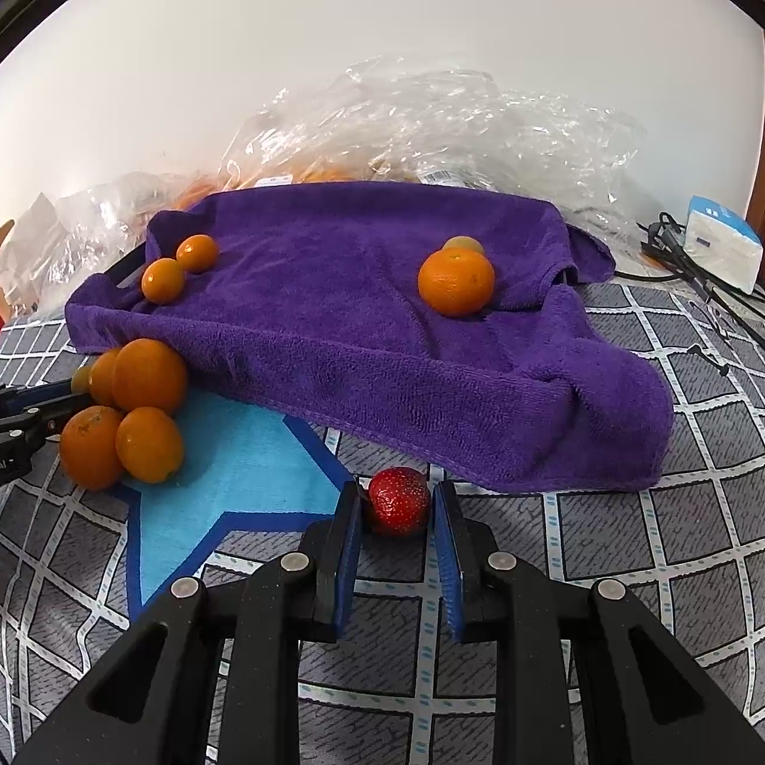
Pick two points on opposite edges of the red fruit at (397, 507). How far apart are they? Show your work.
Actual size ≈ 2.3 cm
Opposite edges: (397, 466), (397, 536)
Apparent size = 536 − 466 = 70 px
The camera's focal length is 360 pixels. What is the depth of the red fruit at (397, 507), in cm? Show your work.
Distance from the camera = focal length × actual size ÷ apparent size = 360 × 2.3 ÷ 70 = 11.8 cm
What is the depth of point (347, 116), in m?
0.301
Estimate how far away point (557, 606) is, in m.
0.065
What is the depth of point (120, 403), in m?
0.132
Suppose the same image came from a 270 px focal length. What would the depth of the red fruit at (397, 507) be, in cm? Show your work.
Distance from the camera = focal length × actual size ÷ apparent size = 270 × 2.3 ÷ 70 = 8.9 cm
